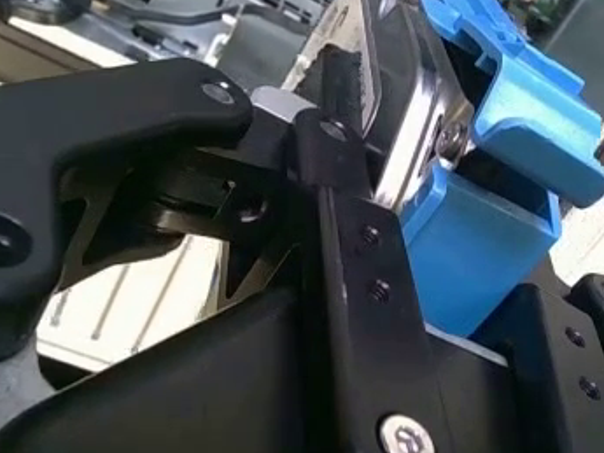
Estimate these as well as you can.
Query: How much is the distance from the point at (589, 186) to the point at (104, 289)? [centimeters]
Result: Approx. 60.1 centimeters
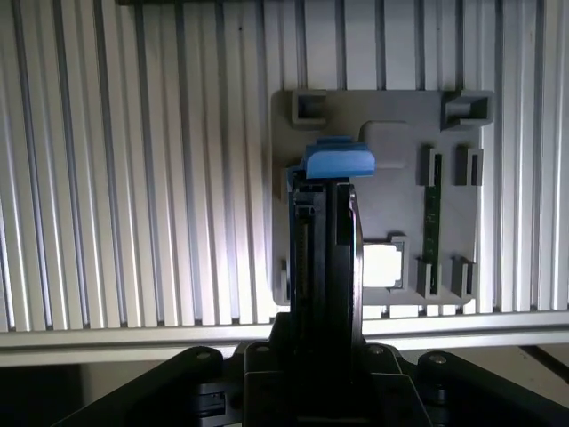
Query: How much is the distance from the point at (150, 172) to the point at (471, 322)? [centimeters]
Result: Approx. 38.3 centimeters
